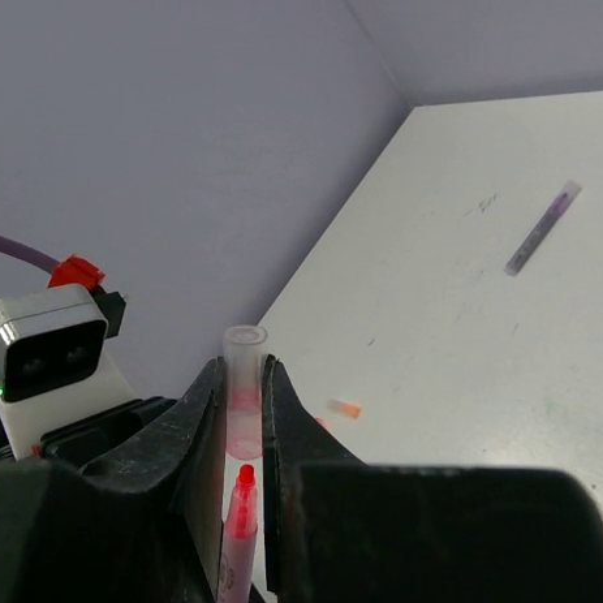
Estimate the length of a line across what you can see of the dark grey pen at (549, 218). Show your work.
True size ≈ 12.4 cm
Edge pixels: (508, 274), (575, 184)
Apparent size = √((575 - 508)² + (274 - 184)²) = 112 px
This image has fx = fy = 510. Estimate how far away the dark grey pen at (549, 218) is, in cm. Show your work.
Depth = focal length · true size / apparent size = 510 · 12.4 / 112 = 56.5 cm
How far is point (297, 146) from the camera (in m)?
0.781
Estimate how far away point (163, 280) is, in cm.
72.8
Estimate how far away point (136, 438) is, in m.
0.089
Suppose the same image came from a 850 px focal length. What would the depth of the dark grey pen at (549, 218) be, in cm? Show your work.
Depth = focal length · true size / apparent size = 850 · 12.4 / 112 = 94.1 cm
